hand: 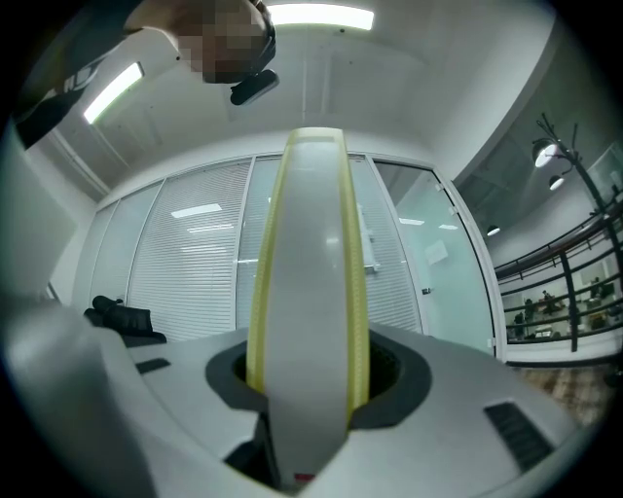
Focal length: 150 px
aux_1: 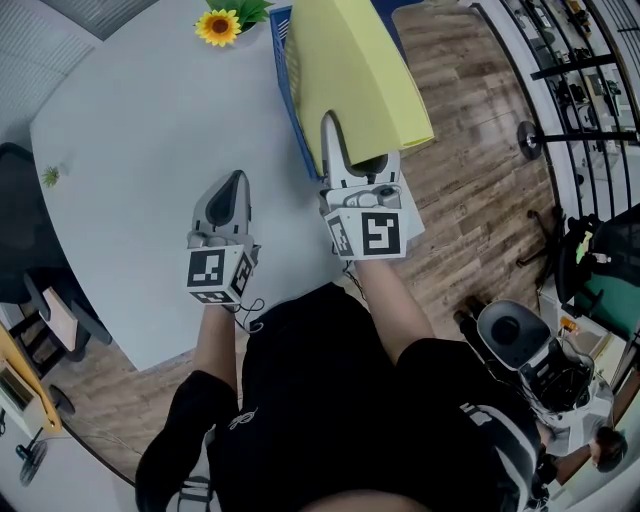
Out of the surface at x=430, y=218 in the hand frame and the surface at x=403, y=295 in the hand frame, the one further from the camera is the surface at x=430, y=218 in the hand frame.
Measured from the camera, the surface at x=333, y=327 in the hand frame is 2.5 inches away.
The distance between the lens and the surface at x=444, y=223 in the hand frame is 46.0 inches.
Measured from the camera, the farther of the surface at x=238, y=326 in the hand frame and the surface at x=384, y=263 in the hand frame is the surface at x=384, y=263 in the hand frame.
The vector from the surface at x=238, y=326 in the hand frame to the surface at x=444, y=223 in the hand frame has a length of 74.7 inches.
